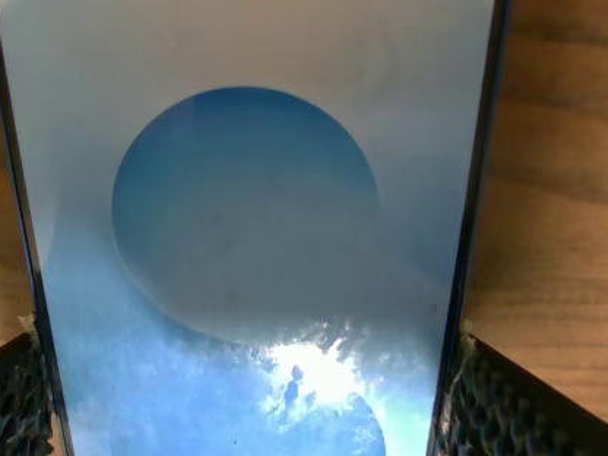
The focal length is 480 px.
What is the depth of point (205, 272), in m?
0.08
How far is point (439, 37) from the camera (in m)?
0.07
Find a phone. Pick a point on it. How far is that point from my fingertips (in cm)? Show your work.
Where the fingertips would meet: pixel (249, 361), depth ≈ 9.5 cm
Phone: pixel (243, 193), depth ≈ 7.2 cm
Ahead = object depth − fingertip depth = 7.2 − 9.5 = -2.3 cm
Right of the fingertips ≈ -0.1 cm
Down from the fingertips ≈ -3.4 cm
Total distance = √(ahead² + right² + down²) = √((-2.3)² + (-0.1)² + (-3.4)²) = 4.1 cm
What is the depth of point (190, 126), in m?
0.07
